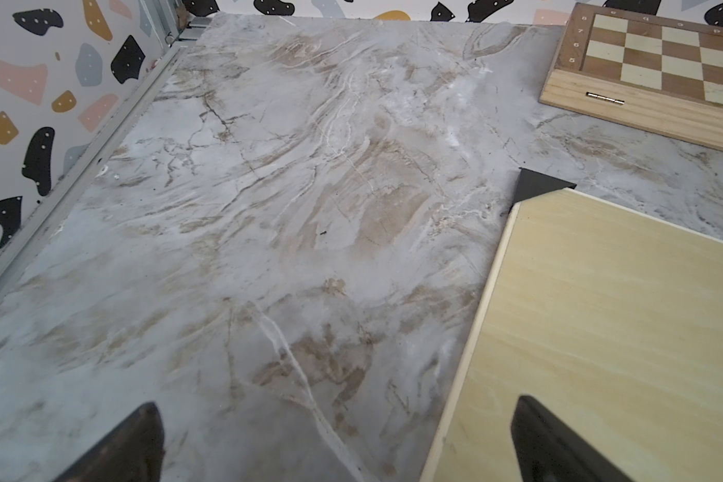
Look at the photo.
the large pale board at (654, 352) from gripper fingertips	17 centimeters
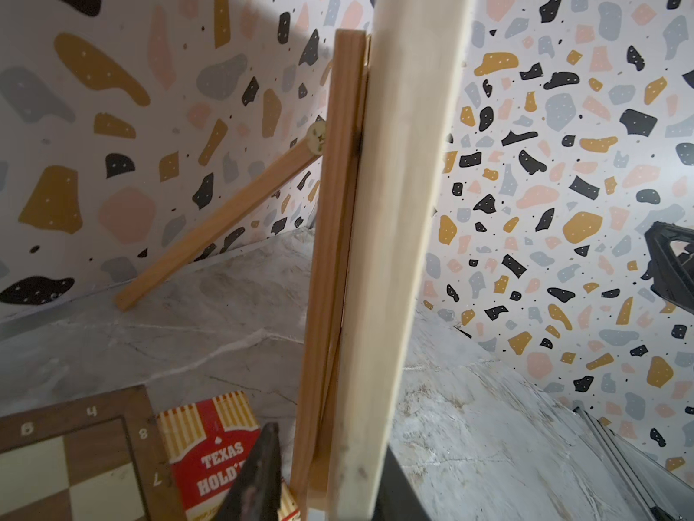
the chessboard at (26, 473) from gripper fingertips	14 centimeters
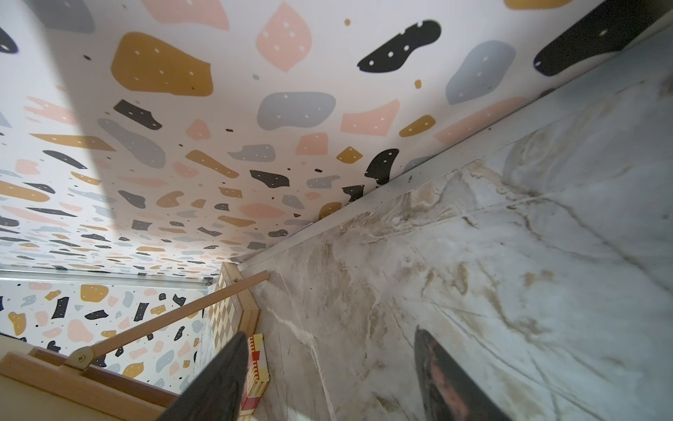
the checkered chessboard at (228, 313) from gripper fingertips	41 centimeters
